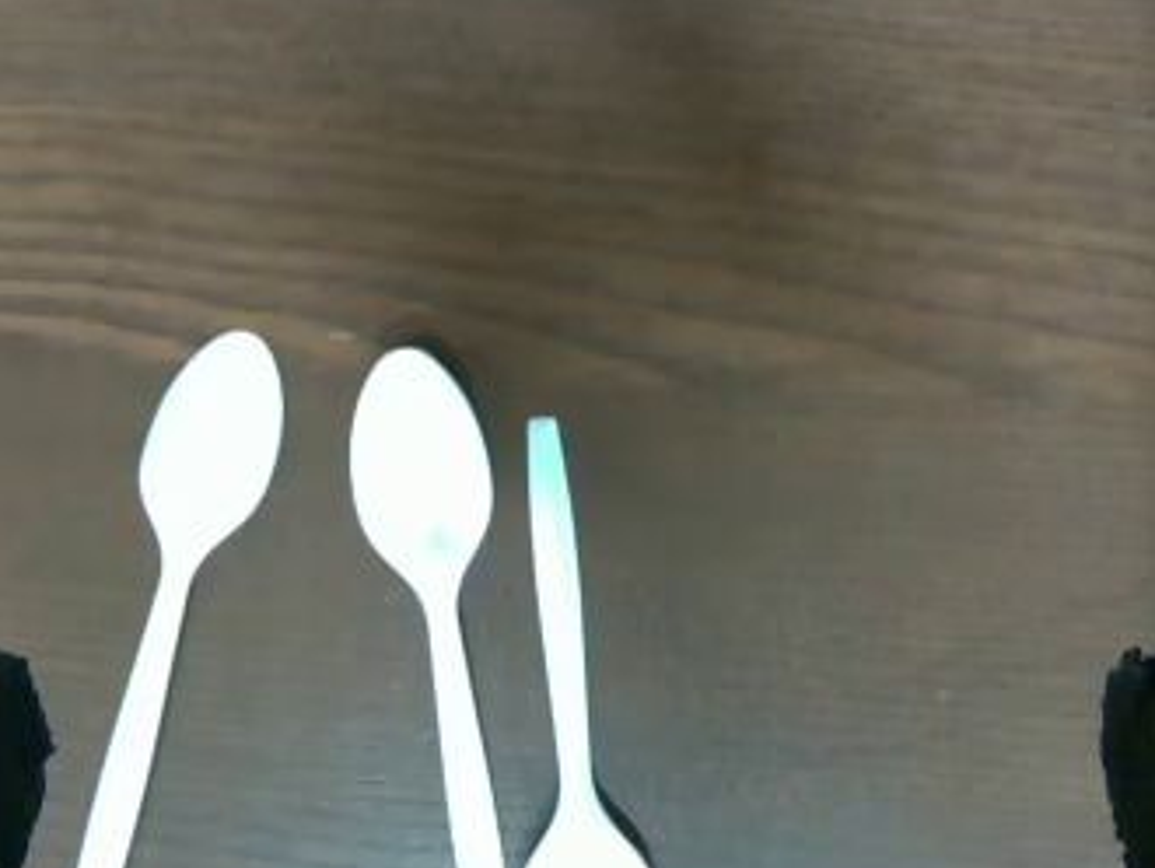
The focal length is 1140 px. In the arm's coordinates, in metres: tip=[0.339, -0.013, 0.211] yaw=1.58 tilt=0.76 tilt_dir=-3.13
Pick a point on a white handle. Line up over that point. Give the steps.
White handle: pixel (477, 852)
Spot straight below the gripper: (551, 688)
Error right in the image ≈ -0.018 m
Error up in the image ≈ -0.041 m
Image right, in the arm's axes = (cos(yaw), sin(yaw)) = (cos(1.58), sin(1.58)) = (-0.009, 1.000)
Image up, in the arm's axes = (-sin(yaw), cos(yaw)) = (-1.000, -0.009)
Move = error right × image right + error up × image up = -0.018 × (-0.009, 1.000) + (-0.041) × (-1.000, -0.009) = (0.041, -0.018) m
New position = tip + move = (0.339, -0.013) + (0.041, -0.018) = (0.380, -0.031) m
Distance to move = √(0.041² + (-0.018)²) = 0.045 m
Lined up already (within 0.02 m)? 0.045 ≥ 0.02, so no
